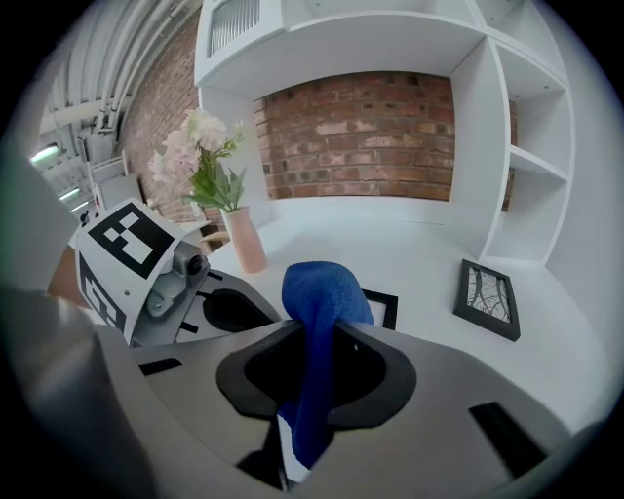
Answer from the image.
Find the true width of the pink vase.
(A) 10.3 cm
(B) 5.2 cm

B

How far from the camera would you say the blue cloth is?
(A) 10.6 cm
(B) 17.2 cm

A

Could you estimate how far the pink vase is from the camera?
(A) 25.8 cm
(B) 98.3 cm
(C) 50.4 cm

A

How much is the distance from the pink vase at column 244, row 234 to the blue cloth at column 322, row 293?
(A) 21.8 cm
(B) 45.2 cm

A

